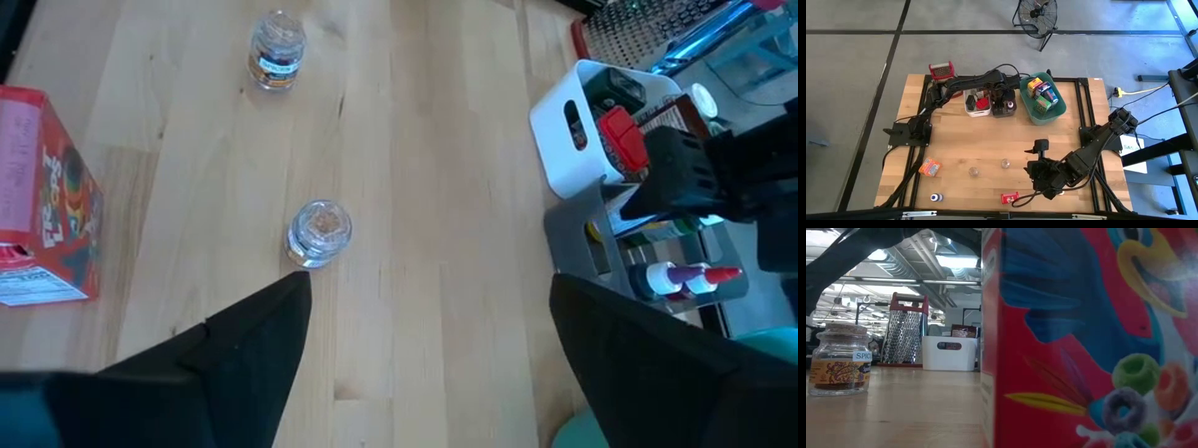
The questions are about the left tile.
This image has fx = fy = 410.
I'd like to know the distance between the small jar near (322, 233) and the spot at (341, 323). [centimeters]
Close to 8.4 centimetres.
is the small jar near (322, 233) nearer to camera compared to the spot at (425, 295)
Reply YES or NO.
YES
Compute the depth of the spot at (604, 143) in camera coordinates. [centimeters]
Depth: 41.3 centimetres.
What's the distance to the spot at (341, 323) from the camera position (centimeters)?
31.5 centimetres.
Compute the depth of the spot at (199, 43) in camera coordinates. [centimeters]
34.0 centimetres from the camera.
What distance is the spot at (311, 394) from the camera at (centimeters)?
Around 29.1 centimetres.
